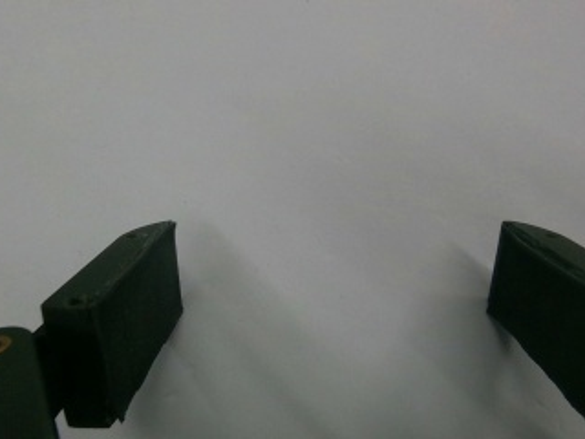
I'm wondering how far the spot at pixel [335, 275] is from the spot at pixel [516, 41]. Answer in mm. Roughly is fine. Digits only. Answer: 122
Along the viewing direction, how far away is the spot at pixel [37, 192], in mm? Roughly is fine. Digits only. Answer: 135
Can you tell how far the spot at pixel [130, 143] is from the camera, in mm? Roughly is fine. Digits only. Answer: 143
